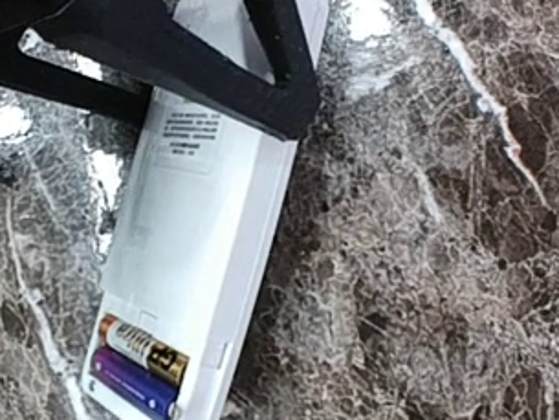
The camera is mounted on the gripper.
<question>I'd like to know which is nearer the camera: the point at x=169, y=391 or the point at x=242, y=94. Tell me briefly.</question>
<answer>The point at x=242, y=94 is closer.</answer>
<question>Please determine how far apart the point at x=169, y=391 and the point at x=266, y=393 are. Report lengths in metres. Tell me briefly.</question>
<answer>Close to 0.042 m.</answer>
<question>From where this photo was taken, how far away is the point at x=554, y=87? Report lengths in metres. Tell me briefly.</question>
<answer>Roughly 0.195 m.</answer>
